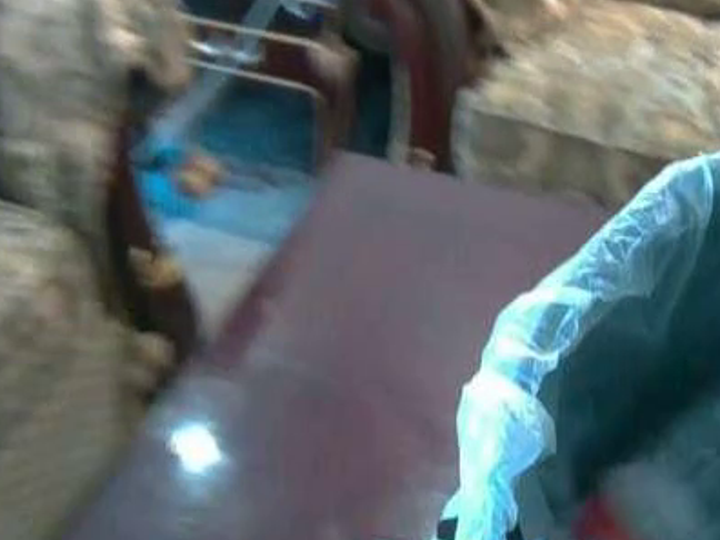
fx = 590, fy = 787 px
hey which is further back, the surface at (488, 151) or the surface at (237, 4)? the surface at (237, 4)
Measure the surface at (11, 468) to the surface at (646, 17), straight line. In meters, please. 1.48 m
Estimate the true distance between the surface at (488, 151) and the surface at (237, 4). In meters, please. 0.70 m
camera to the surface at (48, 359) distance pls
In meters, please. 0.95 m
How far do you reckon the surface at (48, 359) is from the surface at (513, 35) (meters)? 0.99 m
